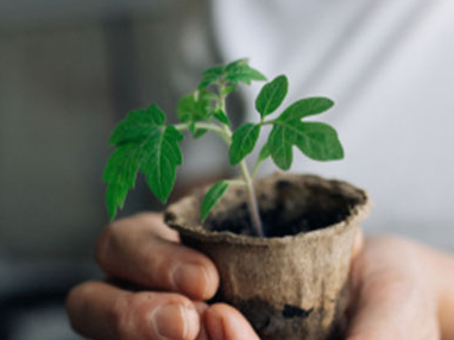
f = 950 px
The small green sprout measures 6.8cm across.
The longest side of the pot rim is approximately 6.2cm.
